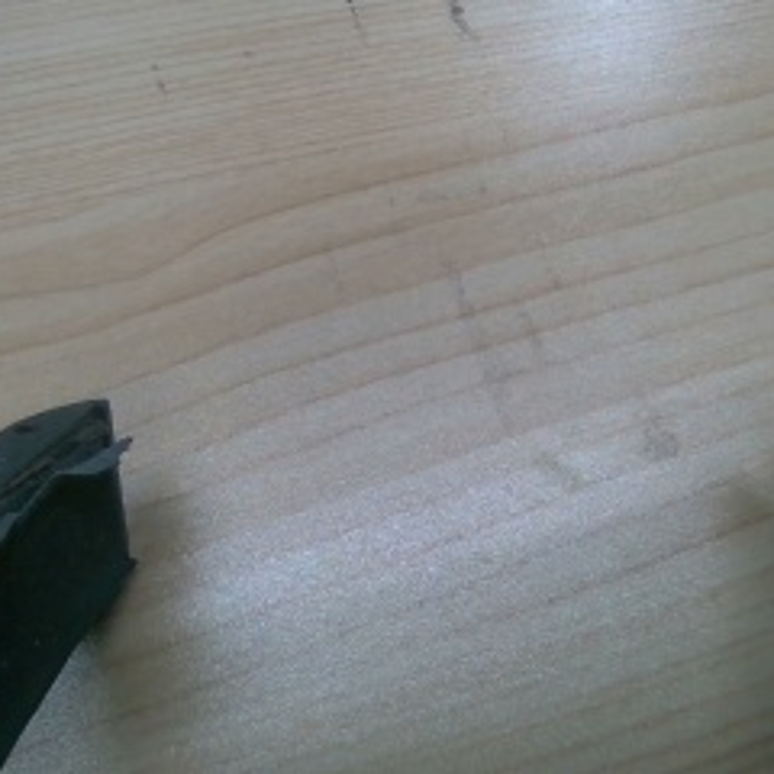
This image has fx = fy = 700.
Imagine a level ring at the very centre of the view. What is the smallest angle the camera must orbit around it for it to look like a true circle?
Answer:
24°
